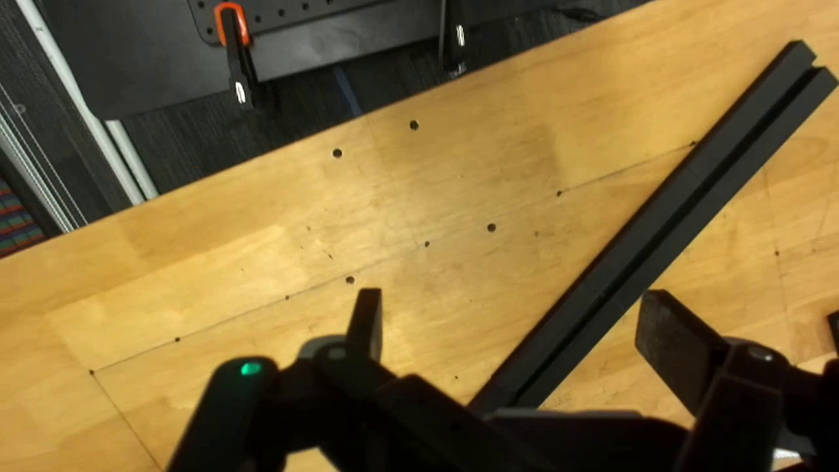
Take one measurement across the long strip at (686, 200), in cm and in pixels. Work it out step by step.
Physical size ≈ 47.6 cm
Edges: (502, 406), (814, 57)
Size in the image = √((814 − 502)² + (406 − 57)²) = 468 px
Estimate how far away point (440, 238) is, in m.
0.505
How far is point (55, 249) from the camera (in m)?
0.486
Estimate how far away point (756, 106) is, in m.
0.474
